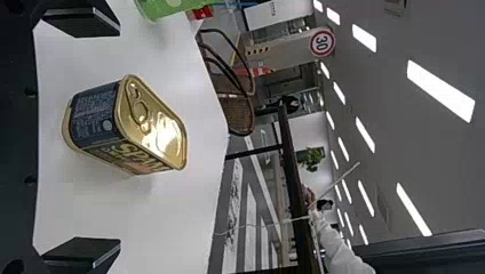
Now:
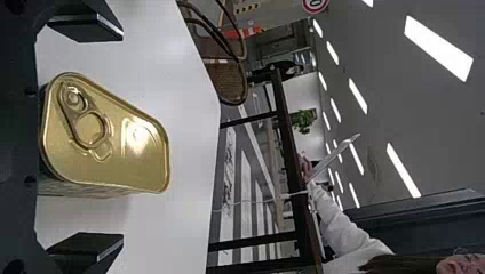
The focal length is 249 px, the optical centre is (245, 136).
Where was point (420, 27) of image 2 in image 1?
[422, 71]
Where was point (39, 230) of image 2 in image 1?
[96, 182]
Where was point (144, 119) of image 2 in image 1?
[171, 116]
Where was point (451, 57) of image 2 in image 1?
[453, 99]
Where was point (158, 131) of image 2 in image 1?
[179, 127]
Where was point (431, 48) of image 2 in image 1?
[434, 90]
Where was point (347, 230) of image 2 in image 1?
[351, 263]
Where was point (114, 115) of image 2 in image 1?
[153, 108]
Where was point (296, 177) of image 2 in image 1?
[299, 204]
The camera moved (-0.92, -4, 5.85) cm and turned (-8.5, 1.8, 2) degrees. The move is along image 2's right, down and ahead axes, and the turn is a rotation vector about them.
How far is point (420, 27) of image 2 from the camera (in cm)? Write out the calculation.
In image 1: (422, 71)
Lens distortion: small
Corrected for the turn = (422, 71) rotated by (8.5, -1.8, -2) degrees = (416, 25)
Parallax in x = 416 - 420 = -4 px, too small to triangulate
Estimated depth ~ 284.1 cm
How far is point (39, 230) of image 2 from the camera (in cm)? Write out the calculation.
In image 1: (96, 182)
Lens distortion: small
Corrected for the turn = (96, 182) rotated by (8.5, -1.8, -2) degrees = (89, 150)
Parallax in y = 150 - 230 = -80 px
Pixels from centre = 150 - 136 = 14 px
Depth = (focal length * move down - pixels from centre * move ahead) / parallax = (249 * (-4) - 14 * 5.85) / (-80) = (-996 - 81.9) / (-80) = -1077.9 / (-80) = 13.5 cm
